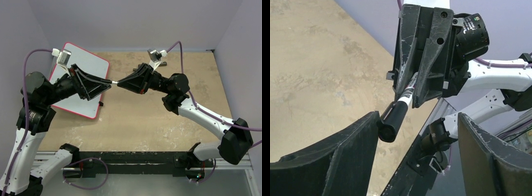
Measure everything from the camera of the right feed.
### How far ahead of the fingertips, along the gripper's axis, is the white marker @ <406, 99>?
around 20 mm

